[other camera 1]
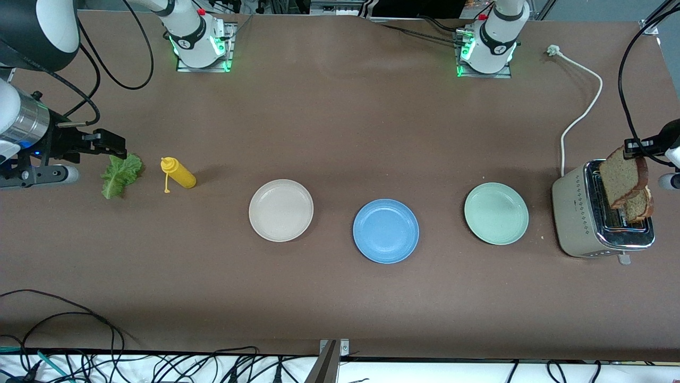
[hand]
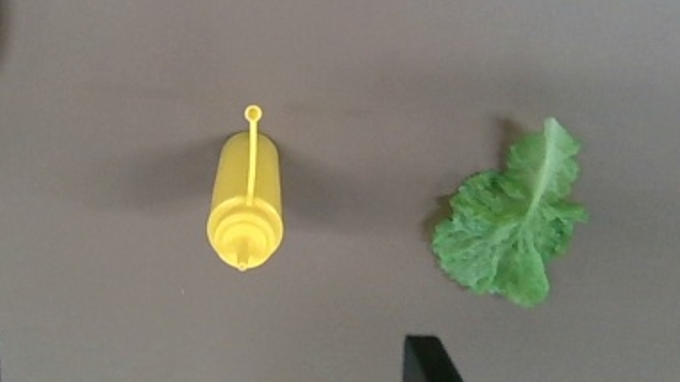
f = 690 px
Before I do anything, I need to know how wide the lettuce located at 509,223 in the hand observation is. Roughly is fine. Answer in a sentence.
Measured across, the lettuce located at 509,223 in the hand observation comes to 105 millimetres.
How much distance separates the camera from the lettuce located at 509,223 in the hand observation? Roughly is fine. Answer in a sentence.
Along the camera's viewing axis, the lettuce located at 509,223 in the hand observation is 559 millimetres out.
